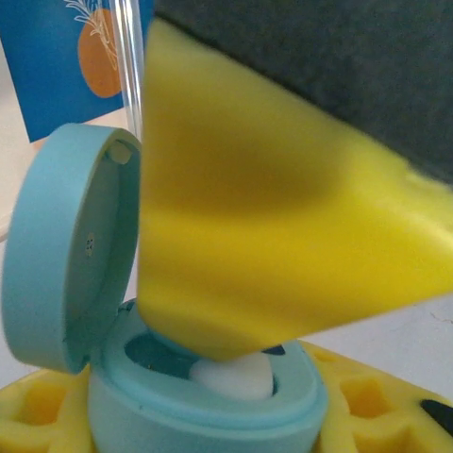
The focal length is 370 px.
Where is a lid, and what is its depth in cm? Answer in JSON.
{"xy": [58, 320], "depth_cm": 4.8}
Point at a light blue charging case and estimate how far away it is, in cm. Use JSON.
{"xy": [167, 414], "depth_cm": 4.6}
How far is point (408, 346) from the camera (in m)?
0.395
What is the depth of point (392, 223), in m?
0.031
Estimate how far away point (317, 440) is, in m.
0.052
